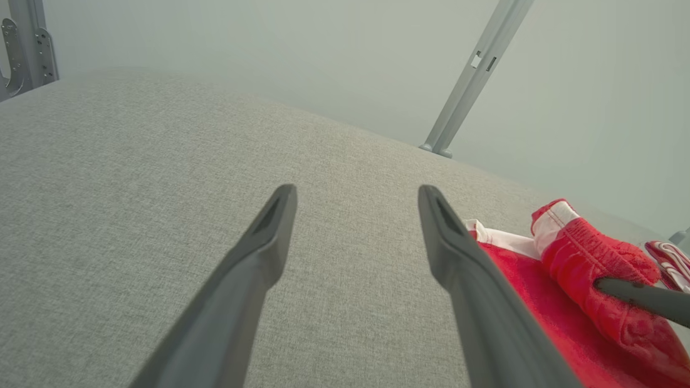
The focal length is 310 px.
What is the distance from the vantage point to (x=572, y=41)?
2.081 ft

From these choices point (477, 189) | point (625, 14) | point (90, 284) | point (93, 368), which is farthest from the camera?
point (625, 14)

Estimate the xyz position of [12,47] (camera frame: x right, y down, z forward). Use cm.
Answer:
(-71.1, -31.0, 59.9)

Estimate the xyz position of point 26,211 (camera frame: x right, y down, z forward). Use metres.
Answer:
(-0.206, 0.012, 0.190)

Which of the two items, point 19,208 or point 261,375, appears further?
point 19,208

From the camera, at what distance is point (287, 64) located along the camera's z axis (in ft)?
2.22

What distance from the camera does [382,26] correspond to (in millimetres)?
626

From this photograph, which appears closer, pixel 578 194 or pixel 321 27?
pixel 321 27

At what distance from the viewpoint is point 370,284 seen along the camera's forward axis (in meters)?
0.23

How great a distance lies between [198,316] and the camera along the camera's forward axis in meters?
0.07

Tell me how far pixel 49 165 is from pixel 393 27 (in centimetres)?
61.8

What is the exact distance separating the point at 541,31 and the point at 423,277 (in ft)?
2.21

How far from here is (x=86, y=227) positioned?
0.20 meters

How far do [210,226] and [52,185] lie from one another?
114mm

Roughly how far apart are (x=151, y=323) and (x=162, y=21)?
0.69m

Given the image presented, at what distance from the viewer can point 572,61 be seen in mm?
659

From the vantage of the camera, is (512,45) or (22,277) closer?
(22,277)

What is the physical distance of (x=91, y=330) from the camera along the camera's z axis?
0.16 m

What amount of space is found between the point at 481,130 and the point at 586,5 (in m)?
0.33

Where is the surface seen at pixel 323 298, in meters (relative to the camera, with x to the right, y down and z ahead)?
(-0.015, 0.071, 0.211)

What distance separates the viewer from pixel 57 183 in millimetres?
212

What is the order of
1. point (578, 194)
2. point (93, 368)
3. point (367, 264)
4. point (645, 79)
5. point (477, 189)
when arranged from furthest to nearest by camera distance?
point (578, 194)
point (645, 79)
point (477, 189)
point (367, 264)
point (93, 368)

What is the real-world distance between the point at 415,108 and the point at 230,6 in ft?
1.52
